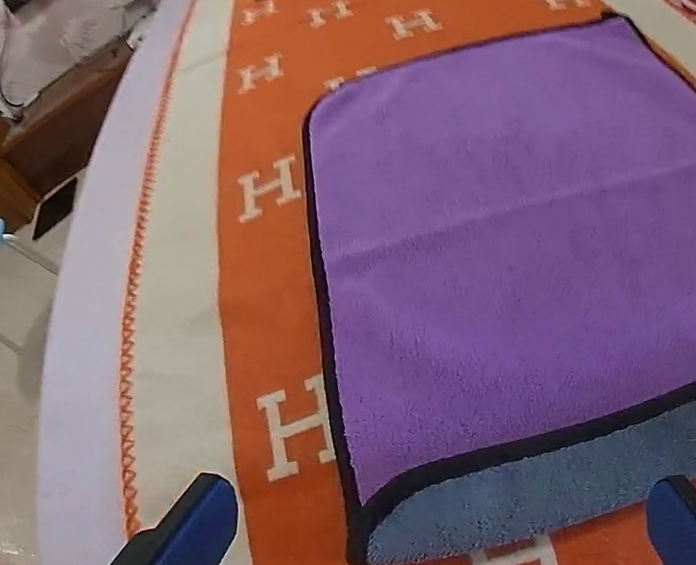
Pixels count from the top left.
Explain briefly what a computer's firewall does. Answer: A firewall monitors network traffic and blocks connections that its rules don't allow.
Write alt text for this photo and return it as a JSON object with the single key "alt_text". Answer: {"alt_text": "A purple cloth with black edging and a blue-grey underside lies on an orange and cream fabric patterned with the letter H, with two blue gripper fingertips at the bottom."}
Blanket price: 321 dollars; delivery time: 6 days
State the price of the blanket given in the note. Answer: 321 dollars
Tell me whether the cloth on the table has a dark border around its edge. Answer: Yes, it does.
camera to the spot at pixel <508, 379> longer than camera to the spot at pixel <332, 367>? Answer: Nope.
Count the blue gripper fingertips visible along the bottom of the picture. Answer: There are two blue gripper fingertips.
